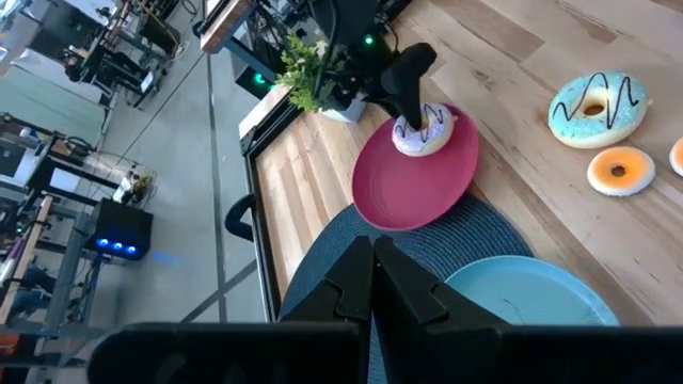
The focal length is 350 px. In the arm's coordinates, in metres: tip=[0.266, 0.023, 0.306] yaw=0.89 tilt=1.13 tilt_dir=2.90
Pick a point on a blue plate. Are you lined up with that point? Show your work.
Blue plate: pixel (535, 294)
Where the gripper would land if it went straight down: (596, 369)
Gap right in the picture ≈ -0.026 m
Gap up in the picture ≈ 0.067 m
Picture right, in the arm's axes = (cos(yaw), sin(yaw)) = (cos(0.89), sin(0.89)) = (0.629, 0.777)
Picture up, in the arm's axes = (-sin(yaw), cos(yaw)) = (-0.777, 0.629)
Move = gap right × picture right + gap up × picture up = -0.026 × (0.629, 0.777) + 0.067 × (-0.777, 0.629) = (-0.068, 0.022) m
New position = tip + move = (0.266, 0.023) + (-0.068, 0.022) = (0.198, 0.045) m
Distance to move = √((-0.068)² + 0.022²) = 0.071 m
Lined up (within 0.02 m)? 0.071 ≥ 0.02, so no
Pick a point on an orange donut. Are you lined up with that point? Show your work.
Orange donut: pixel (622, 165)
Where the gripper would land if it went straight down: (596, 369)
Gap right in the picture ≈ 0.086 m
Gap up in the picture ≈ 0.165 m
Picture right, in the arm's axes = (cos(yaw), sin(yaw)) = (cos(0.89), sin(0.89)) = (0.629, 0.777)
Picture up, in the arm's axes = (-sin(yaw), cos(yaw)) = (-0.777, 0.629)
Move = gap right × picture right + gap up × picture up = 0.086 × (0.629, 0.777) + 0.165 × (-0.777, 0.629) = (-0.074, 0.171) m
New position = tip + move = (0.266, 0.023) + (-0.074, 0.171) = (0.192, 0.194) m
Distance to move = √((-0.074)² + 0.171²) = 0.186 m
Lined up (within 0.02 m)? 0.186 ≥ 0.02, so no
